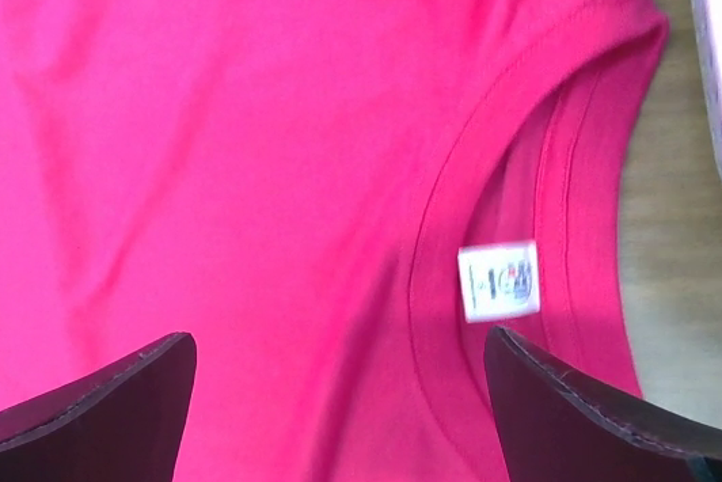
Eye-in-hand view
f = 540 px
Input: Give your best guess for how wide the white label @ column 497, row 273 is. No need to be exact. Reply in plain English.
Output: About 28 mm, judging by the image.
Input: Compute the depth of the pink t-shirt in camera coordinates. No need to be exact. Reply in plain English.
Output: The pink t-shirt sits about 235 mm away.
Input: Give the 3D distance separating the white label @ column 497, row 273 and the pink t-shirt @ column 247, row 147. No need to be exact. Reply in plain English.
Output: My estimate is 120 mm.
